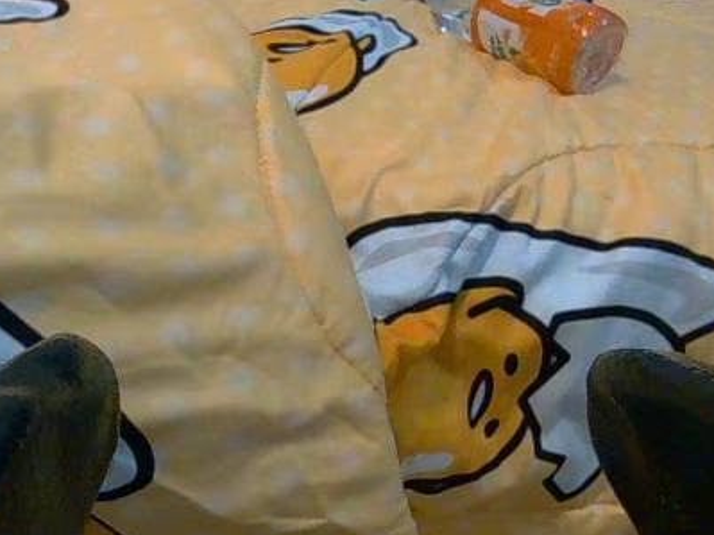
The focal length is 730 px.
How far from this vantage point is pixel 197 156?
302 mm

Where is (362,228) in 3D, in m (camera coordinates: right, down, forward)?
(0.002, -0.019, 0.375)

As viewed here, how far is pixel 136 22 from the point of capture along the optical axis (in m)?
0.348

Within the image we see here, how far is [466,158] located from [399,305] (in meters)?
0.100

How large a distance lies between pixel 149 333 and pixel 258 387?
2.09 inches

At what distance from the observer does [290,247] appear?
311 millimetres

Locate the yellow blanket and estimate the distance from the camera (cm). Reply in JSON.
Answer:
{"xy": [265, 152], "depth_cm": 32.4}

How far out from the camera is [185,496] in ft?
0.890

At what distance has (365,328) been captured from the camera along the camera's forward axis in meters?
0.314

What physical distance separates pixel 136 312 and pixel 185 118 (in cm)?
9.5

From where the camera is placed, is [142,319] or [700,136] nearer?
[142,319]

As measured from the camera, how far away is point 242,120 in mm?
328

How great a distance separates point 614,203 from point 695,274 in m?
0.057

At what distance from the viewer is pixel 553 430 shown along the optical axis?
1.331 ft

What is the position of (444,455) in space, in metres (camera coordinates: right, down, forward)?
(0.045, 0.098, 0.380)

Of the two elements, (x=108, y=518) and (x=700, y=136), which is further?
(x=700, y=136)

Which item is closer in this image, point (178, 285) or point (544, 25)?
point (178, 285)

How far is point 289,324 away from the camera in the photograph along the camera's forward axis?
30.1 centimetres
